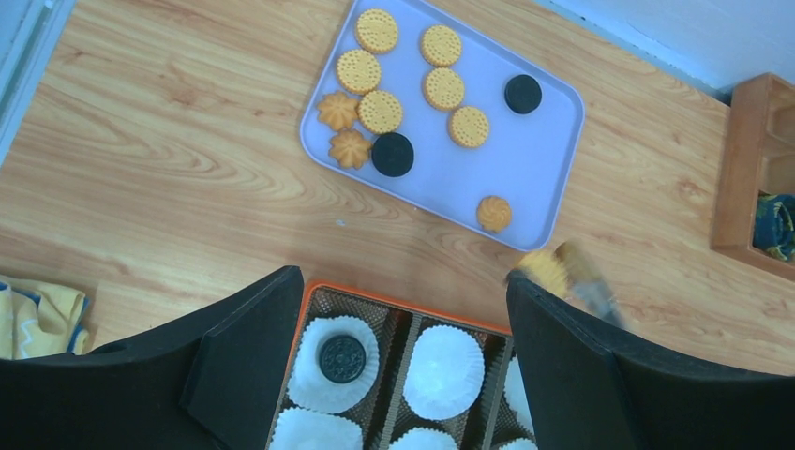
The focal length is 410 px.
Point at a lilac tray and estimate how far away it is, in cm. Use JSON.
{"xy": [517, 168], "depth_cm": 48.2}
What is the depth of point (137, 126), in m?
0.369
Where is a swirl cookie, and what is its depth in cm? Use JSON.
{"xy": [492, 208], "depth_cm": 46.2}
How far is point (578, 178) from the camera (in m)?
0.511
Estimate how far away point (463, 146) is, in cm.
45.8
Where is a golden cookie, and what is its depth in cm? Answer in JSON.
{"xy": [357, 65], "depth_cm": 42.4}
